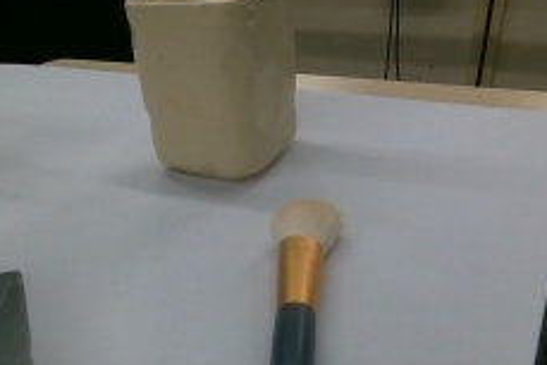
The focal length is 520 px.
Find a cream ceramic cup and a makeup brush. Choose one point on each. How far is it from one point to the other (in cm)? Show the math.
Cream ceramic cup: pixel (211, 39), depth ≈ 27.8 cm
Makeup brush: pixel (306, 223), depth ≈ 25.5 cm
Gap in the image plane ≈ 11.1 cm
Depth gap = 27.8 - 25.5 = 2.3 cm
Distance = sqrt(gap in the image plane^2 + depth gap^2) = sqrt(11.1^2 + 2.3^2) = 11.3 cm
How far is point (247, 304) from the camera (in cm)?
23.9
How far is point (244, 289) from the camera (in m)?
0.247
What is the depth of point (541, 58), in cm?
129.6
